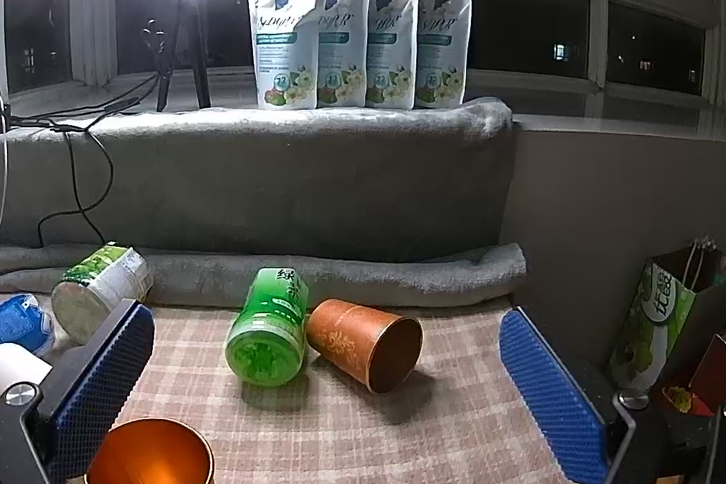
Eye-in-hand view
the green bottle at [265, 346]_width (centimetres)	5.9
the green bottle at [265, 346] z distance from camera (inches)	12.6
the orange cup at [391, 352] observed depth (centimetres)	35.3
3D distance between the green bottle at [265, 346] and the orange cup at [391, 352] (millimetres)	113
